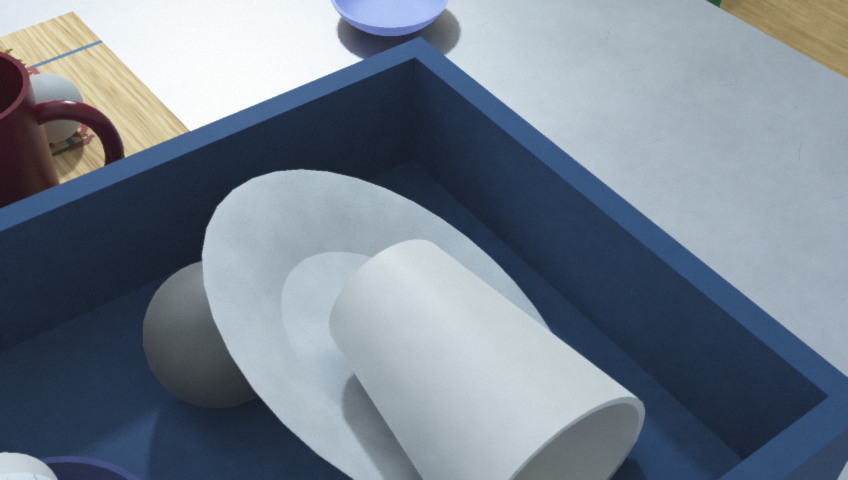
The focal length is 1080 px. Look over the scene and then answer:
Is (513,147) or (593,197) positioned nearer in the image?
(593,197)

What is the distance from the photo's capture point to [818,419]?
41.6cm

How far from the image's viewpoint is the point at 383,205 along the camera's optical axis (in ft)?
1.75

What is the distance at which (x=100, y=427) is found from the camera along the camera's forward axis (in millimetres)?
489

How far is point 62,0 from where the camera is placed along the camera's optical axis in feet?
2.41

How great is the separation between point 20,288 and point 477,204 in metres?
0.24

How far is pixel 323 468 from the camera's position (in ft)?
1.57

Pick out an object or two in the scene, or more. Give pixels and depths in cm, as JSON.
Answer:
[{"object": "cup", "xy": [476, 375], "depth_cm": 37.5}]

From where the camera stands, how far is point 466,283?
0.41 meters

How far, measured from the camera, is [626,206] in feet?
1.63

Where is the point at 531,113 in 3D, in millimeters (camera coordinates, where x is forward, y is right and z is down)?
(663, 66, -78)

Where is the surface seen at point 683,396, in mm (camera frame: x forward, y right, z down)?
(504, 121, 73)

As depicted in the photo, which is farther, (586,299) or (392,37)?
(392,37)

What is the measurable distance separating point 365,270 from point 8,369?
20.3cm

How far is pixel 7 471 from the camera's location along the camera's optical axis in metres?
0.40

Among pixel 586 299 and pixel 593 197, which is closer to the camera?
pixel 593 197

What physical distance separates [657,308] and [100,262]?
0.27 meters

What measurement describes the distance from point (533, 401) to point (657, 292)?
0.474ft
